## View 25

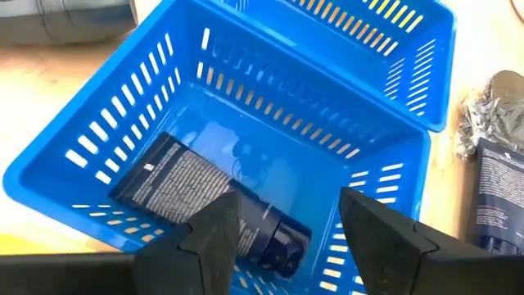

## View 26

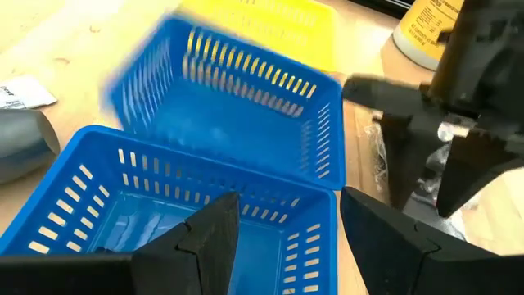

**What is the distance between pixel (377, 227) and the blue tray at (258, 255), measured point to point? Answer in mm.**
124 mm.

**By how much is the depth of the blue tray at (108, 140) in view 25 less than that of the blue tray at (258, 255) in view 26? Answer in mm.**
65 mm.

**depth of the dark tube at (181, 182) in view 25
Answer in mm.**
135 mm.

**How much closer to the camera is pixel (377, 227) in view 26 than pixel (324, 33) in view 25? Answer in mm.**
148 mm.

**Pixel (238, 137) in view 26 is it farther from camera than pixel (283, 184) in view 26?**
Yes.

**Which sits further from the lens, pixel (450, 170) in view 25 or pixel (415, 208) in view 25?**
Pixel (450, 170) in view 25.

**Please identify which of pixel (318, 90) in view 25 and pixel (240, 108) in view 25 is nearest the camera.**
Pixel (318, 90) in view 25.

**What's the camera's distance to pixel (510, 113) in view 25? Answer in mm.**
229 mm.

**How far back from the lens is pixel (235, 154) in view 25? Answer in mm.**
164 mm.

